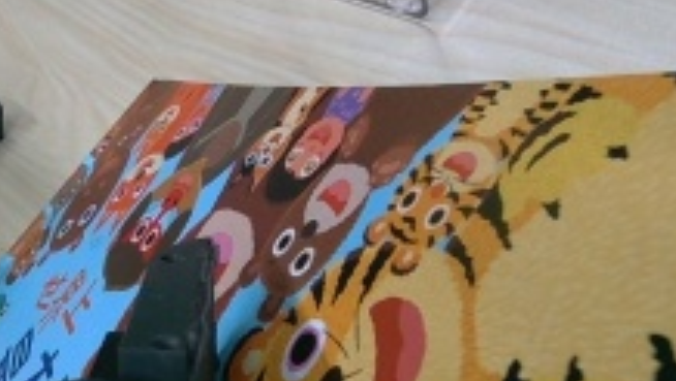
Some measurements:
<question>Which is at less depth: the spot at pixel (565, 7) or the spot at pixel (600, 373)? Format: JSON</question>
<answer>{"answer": "spot at pixel (600, 373)"}</answer>
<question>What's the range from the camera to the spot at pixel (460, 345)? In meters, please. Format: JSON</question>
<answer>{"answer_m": 0.077}</answer>
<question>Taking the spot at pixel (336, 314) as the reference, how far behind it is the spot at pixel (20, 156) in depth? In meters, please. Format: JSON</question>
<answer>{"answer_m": 0.213}</answer>
